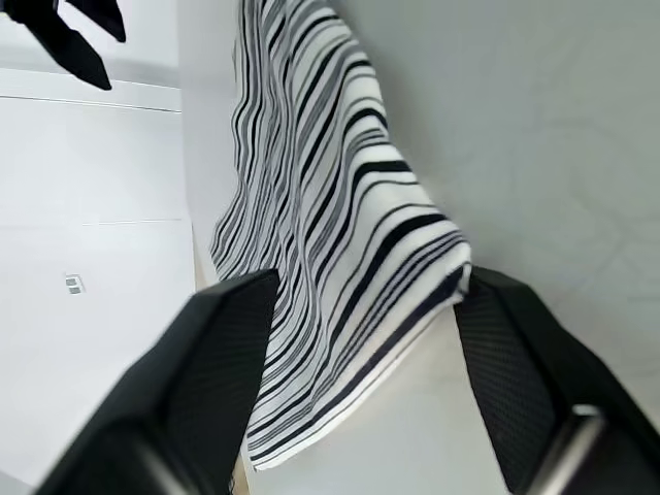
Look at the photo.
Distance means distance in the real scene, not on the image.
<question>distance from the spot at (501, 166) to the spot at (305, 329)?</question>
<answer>About 5.0 in.</answer>
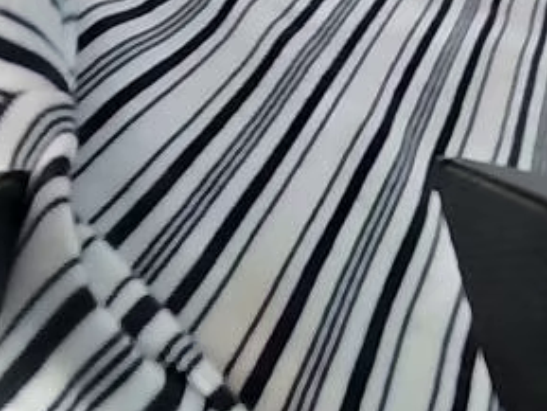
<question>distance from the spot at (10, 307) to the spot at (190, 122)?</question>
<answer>About 3.5 in.</answer>
